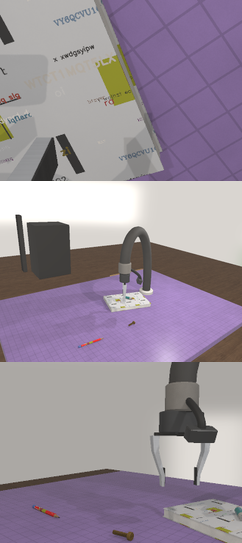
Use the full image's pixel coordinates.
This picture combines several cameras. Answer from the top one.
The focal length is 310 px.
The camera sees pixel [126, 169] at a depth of 8in.
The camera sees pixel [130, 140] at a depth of 7in.
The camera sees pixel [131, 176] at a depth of 8in.
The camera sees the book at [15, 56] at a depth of 6in.
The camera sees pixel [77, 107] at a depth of 7in.
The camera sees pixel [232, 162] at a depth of 8in.
